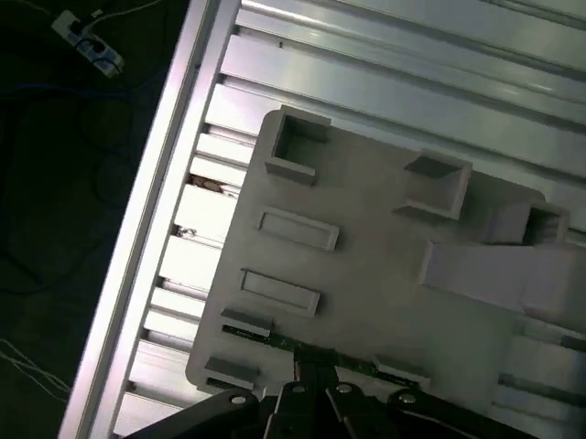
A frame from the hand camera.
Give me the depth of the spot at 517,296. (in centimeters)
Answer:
14.3 cm
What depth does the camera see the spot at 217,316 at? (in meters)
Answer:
0.258 m
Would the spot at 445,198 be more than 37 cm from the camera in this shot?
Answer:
no
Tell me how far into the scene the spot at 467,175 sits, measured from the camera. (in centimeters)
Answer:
22.5 cm
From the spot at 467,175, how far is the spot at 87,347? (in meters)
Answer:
0.289 m
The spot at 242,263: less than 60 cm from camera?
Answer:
yes
